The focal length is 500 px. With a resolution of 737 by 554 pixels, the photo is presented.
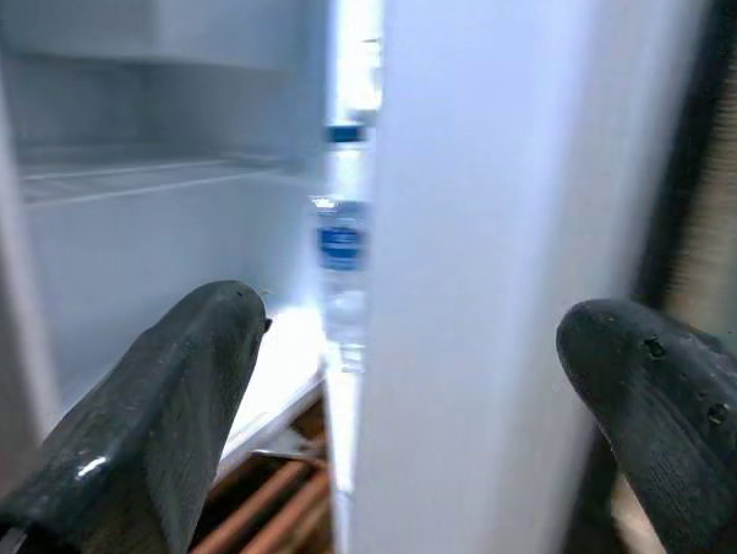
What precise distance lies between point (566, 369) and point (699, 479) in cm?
3.7

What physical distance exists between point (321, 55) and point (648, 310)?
499 mm

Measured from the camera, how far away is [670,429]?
72 millimetres

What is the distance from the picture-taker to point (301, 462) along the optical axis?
0.432 metres

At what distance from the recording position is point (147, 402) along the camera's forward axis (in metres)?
0.062

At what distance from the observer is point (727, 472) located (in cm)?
6.2

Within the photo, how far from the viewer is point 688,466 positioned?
6.8 centimetres

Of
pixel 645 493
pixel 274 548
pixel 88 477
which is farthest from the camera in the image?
pixel 274 548

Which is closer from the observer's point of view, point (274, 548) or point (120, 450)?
point (120, 450)

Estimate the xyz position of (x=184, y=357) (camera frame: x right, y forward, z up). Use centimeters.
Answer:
(-2.6, 7.0, -1.1)

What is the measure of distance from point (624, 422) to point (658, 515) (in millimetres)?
14

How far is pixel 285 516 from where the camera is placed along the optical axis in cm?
40.2

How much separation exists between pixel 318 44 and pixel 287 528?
456mm

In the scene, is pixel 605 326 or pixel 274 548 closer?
pixel 605 326

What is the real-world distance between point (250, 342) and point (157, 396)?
35 millimetres

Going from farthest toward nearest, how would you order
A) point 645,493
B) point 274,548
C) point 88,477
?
point 274,548
point 645,493
point 88,477

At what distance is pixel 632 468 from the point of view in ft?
0.267

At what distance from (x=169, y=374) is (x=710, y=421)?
0.071 metres

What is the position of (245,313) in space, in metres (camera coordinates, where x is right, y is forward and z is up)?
(-0.024, 0.096, -0.007)

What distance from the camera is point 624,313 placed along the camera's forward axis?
3.37 inches

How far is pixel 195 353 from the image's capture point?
0.238ft

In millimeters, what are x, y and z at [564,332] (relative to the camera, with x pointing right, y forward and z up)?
(40, 101, -11)
